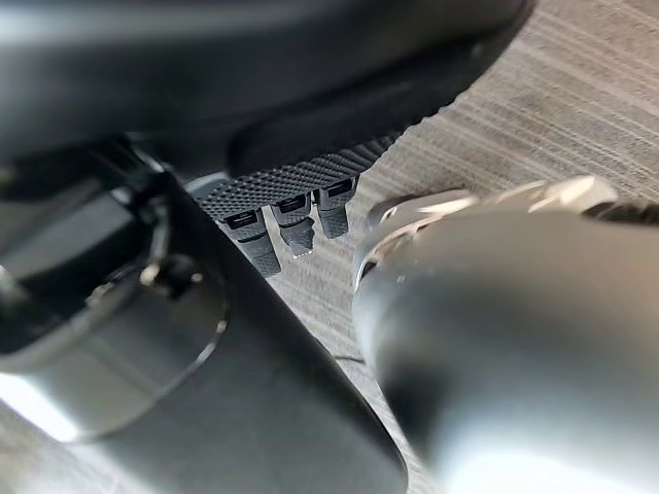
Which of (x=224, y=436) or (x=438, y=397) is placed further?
(x=438, y=397)

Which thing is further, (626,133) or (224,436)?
(626,133)

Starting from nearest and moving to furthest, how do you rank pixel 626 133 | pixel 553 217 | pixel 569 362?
pixel 569 362, pixel 553 217, pixel 626 133

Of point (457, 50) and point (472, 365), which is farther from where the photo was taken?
point (472, 365)

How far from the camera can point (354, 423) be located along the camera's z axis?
85 mm

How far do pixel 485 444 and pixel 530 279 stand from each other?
0.053 metres

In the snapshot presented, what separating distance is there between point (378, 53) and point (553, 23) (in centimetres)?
69.4

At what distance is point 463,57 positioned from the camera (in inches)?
2.44

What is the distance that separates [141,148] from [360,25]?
44mm

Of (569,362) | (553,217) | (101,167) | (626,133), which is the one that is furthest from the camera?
(626,133)

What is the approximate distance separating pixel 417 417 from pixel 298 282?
555 mm

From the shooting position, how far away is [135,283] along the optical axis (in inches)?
2.12

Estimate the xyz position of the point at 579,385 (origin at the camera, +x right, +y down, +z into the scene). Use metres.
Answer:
(0.055, 0.029, 0.069)

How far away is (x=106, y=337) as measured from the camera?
0.171ft

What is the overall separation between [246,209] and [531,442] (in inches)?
4.04

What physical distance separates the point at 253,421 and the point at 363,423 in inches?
1.33

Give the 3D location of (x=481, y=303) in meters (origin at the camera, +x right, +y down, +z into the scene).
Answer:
(0.051, 0.016, 0.104)

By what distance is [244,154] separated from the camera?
0.070 metres

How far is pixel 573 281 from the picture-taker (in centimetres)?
9.1

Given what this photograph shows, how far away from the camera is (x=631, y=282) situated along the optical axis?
82 millimetres

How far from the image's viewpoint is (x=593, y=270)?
90mm

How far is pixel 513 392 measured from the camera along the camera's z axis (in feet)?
0.258

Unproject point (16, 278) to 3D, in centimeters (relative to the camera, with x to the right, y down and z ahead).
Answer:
(-4.9, 0.3, 4.7)
